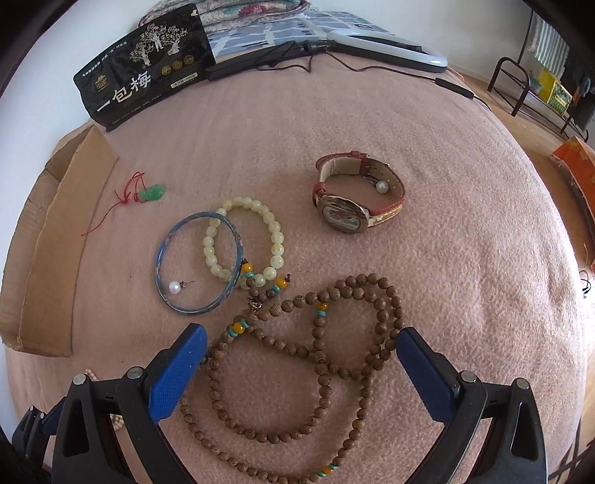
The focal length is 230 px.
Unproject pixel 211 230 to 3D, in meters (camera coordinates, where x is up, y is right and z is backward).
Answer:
(0.019, -0.060, -0.146)

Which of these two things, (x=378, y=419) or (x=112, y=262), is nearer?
(x=378, y=419)

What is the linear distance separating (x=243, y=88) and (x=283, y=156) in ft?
0.549

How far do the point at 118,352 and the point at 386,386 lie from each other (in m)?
0.184

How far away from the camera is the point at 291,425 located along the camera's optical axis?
0.102m

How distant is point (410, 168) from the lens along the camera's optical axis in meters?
0.160

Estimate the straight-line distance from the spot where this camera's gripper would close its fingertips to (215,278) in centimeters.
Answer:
5.9

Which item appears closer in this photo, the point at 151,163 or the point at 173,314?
the point at 173,314

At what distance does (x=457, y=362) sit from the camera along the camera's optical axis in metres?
0.106

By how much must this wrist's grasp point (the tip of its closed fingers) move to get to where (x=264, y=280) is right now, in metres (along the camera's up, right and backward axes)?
(0.024, -0.021, -0.002)

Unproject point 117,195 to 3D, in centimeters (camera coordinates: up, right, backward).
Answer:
(6.5, -18.9, -17.5)

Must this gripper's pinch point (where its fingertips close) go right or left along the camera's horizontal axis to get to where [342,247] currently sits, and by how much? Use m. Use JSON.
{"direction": "right", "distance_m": 0.025}

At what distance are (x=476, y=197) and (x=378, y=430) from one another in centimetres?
19.0

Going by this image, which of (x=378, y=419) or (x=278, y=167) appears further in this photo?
(x=278, y=167)

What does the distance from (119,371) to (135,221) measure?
12.5 cm

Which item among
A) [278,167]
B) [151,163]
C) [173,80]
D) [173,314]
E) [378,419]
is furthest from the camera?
[173,80]

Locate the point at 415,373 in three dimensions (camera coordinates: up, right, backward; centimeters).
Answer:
(-5.2, 5.2, -8.4)

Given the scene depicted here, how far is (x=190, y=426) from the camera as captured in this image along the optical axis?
10.0cm

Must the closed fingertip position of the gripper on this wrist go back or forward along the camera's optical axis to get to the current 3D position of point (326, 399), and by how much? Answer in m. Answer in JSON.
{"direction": "back", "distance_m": 0.025}

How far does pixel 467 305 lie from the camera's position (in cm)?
11.8

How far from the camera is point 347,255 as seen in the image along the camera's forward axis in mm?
136

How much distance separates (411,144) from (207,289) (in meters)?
0.204

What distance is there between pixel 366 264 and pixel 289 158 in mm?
103

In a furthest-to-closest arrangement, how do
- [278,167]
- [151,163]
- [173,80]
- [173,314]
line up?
[173,80], [151,163], [278,167], [173,314]

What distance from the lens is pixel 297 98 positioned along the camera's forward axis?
8.23 inches

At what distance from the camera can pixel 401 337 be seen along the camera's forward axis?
0.101 metres

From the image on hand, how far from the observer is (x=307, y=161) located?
167 mm
